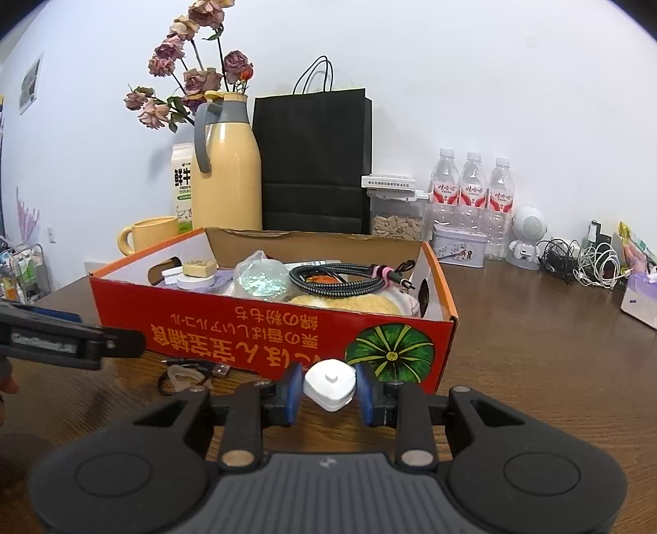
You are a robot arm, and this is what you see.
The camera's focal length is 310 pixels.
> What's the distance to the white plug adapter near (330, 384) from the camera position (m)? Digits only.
0.132
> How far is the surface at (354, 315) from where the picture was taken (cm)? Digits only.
18.7
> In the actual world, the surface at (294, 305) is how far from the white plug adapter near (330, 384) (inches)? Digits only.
2.9
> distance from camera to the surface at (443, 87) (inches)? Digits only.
20.6
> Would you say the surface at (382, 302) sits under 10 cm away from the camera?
No.
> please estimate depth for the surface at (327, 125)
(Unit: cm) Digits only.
53.3
